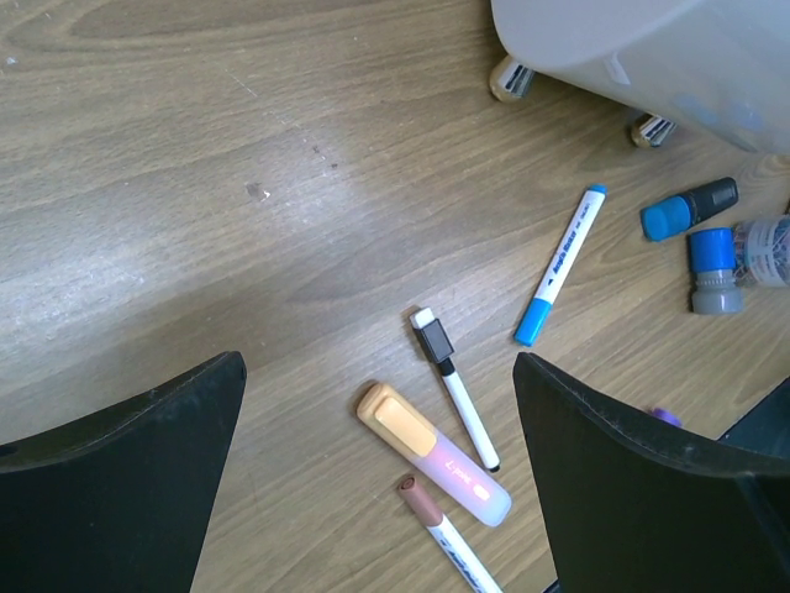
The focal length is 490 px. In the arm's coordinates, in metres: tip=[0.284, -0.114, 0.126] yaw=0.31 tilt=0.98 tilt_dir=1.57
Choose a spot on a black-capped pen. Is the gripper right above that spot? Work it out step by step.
Black-capped pen: at (454, 388)
Spot straight below the gripper: (297, 346)
Offset right in the picture ~ 0.090 m
Offset up in the picture ~ -0.027 m
Picture right, in the arm's axes = (cos(yaw), sin(yaw)) = (cos(0.31), sin(0.31)) = (0.952, 0.305)
Picture up, in the arm's axes = (-sin(yaw), cos(yaw)) = (-0.305, 0.952)
Move = offset right * picture right + offset up * picture up = 0.090 * (0.952, 0.305) + (-0.027) * (-0.305, 0.952) = (0.094, 0.002) m
New position = tip + move = (0.284, -0.114) + (0.094, 0.002) = (0.378, -0.112) m
Length of the move = sqrt(0.094**2 + 0.002**2) = 0.094 m
Lined up (within 0.02 m)? 0.094 >= 0.02, so no
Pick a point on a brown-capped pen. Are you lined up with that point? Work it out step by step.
Brown-capped pen: at (444, 534)
Spot straight below the gripper: (297, 346)
Offset right in the picture ~ 0.084 m
Offset up in the picture ~ -0.110 m
Picture right, in the arm's axes = (cos(yaw), sin(yaw)) = (cos(0.31), sin(0.31)) = (0.952, 0.305)
Picture up, in the arm's axes = (-sin(yaw), cos(yaw)) = (-0.305, 0.952)
Move = offset right * picture right + offset up * picture up = 0.084 * (0.952, 0.305) + (-0.110) * (-0.305, 0.952) = (0.114, -0.079) m
New position = tip + move = (0.284, -0.114) + (0.114, -0.079) = (0.398, -0.193) m
Length of the move = sqrt(0.114**2 + (-0.079)**2) = 0.139 m
Lined up (within 0.02 m)? 0.139 >= 0.02, so no
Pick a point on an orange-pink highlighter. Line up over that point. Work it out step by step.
Orange-pink highlighter: at (435, 454)
Spot straight below the gripper: (297, 346)
Offset right in the picture ~ 0.073 m
Offset up in the picture ~ -0.060 m
Picture right, in the arm's axes = (cos(yaw), sin(yaw)) = (cos(0.31), sin(0.31)) = (0.952, 0.305)
Picture up, in the arm's axes = (-sin(yaw), cos(yaw)) = (-0.305, 0.952)
Move = offset right * picture right + offset up * picture up = 0.073 * (0.952, 0.305) + (-0.060) * (-0.305, 0.952) = (0.088, -0.035) m
New position = tip + move = (0.284, -0.114) + (0.088, -0.035) = (0.372, -0.149) m
Length of the move = sqrt(0.088**2 + (-0.035)**2) = 0.095 m
Lined up before moving (within 0.02 m)? 0.095 >= 0.02, so no
